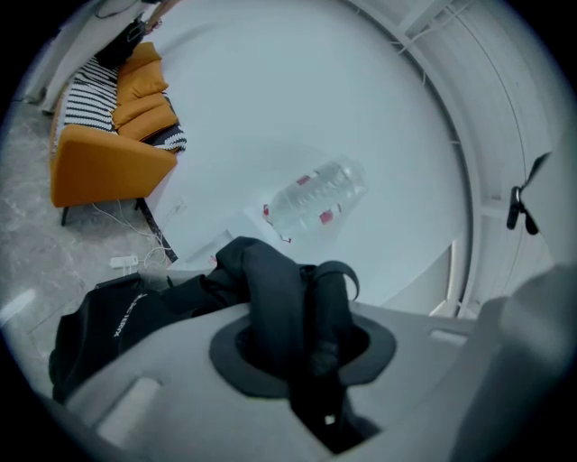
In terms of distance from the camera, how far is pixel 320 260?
0.94 metres

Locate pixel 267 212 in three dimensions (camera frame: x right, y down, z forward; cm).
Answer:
(-11.4, -8.1, 62.6)

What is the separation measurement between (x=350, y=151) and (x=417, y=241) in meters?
1.00

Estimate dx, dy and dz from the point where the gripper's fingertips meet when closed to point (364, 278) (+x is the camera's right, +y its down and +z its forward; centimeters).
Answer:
(59.4, 34.8, 90.0)

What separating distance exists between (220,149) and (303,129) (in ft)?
1.74

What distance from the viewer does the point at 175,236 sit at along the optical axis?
837 millimetres

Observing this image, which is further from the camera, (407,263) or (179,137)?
(407,263)

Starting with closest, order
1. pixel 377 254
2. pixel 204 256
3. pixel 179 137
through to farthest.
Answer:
pixel 204 256 < pixel 179 137 < pixel 377 254

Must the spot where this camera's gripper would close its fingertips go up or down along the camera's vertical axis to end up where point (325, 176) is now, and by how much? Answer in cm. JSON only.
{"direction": "up", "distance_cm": 28.9}

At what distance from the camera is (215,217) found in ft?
2.70

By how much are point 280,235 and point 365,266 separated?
753mm

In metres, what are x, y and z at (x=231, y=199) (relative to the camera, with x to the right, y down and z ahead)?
(-0.379, -0.189, 0.802)

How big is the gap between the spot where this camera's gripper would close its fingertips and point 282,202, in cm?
51.7

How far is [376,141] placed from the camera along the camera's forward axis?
756 mm

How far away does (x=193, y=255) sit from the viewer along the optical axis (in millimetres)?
545

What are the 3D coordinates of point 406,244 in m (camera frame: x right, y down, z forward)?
(0.985, 0.131, 0.966)

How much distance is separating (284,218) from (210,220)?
54.9 cm

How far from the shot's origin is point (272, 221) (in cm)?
63.3

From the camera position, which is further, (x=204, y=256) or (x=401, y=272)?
(x=401, y=272)

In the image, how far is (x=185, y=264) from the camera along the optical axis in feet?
1.78

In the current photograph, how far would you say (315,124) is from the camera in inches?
28.33

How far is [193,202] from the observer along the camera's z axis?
789mm

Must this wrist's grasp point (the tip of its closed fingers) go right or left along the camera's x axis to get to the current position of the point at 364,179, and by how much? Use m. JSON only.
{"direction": "right", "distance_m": 0.357}

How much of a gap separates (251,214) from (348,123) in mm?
854

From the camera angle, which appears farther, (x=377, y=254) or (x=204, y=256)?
(x=377, y=254)

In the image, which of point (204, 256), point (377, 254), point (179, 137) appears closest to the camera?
point (204, 256)

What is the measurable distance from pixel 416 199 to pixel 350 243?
69.4cm
